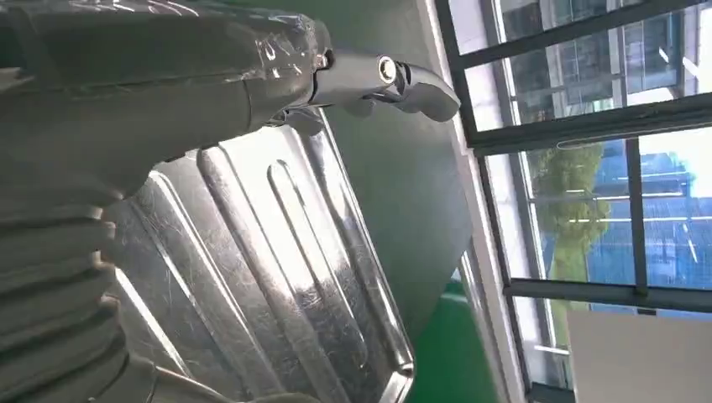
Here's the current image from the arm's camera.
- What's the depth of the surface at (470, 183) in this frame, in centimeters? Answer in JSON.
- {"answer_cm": 271.4}
